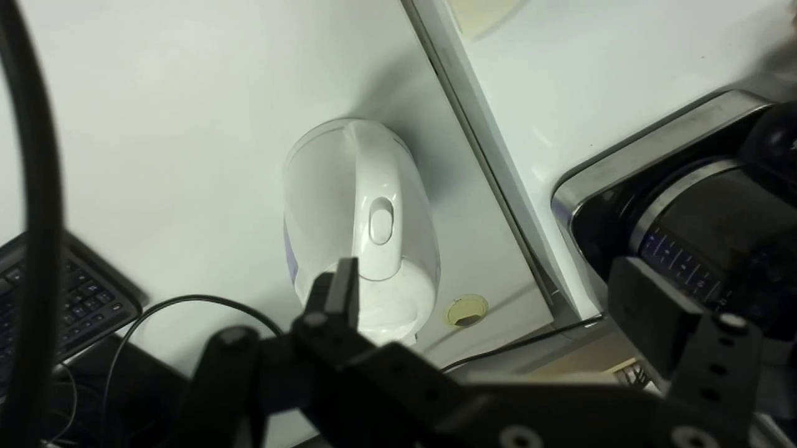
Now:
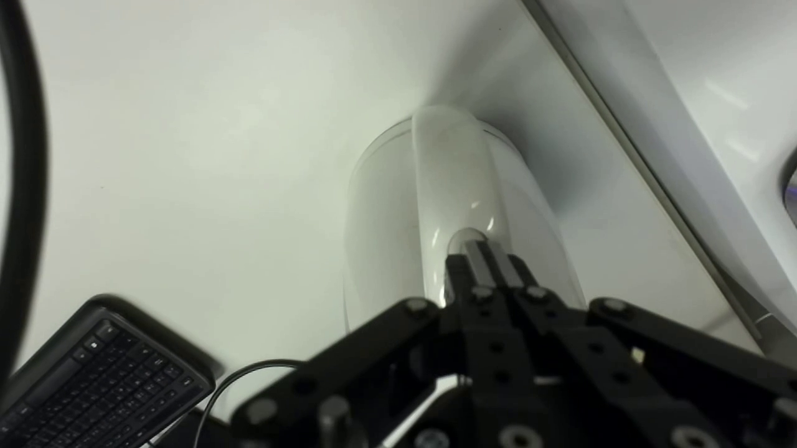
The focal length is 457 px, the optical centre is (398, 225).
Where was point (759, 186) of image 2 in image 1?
[536, 197]
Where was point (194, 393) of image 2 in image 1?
[121, 318]
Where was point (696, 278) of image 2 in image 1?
[517, 257]
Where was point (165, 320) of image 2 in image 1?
[103, 252]
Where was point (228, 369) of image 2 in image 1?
[153, 300]
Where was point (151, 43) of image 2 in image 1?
[143, 26]
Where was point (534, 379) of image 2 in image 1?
on the gripper
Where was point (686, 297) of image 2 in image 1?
[510, 270]
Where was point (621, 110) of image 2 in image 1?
[479, 138]
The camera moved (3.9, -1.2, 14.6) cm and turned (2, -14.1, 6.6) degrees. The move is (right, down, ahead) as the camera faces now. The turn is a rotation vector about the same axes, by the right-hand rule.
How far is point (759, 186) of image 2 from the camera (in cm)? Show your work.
Same point in image 1: (536, 197)
Lens distortion: small
Corrected for the turn = (536, 197) rotated by (-2, 14.1, -6.6) degrees = (667, 186)
Shift in x = 667 − 759 = -92 px
Pixels from centre = 667 − 398 = 269 px
Depth = (focal length × move right − pixels from centre × move ahead) ÷ shift = (457 × 3.9 − 269 × 14.6) ÷ (-92) = (1782.3 − 3927.4) ÷ (-92) = -2145.1 ÷ (-92) = 23.3 cm
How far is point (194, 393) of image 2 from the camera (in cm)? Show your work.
Same point in image 1: (121, 318)
Lens distortion: small
Corrected for the turn = (121, 318) rotated by (-2, 14.1, -6.6) degrees = (267, 347)
Shift in x = 267 − 194 = 73 px
Pixels from centre = 267 − 398 = -131 px
Depth = (focal length × move right − pixels from centre × move ahead) ÷ shift = (457 × 3.9 − (-131) × 14.6) ÷ 73 = (1782.3 − (-1912.6)) ÷ 73 = 3694.9 ÷ 73 = 50.6 cm
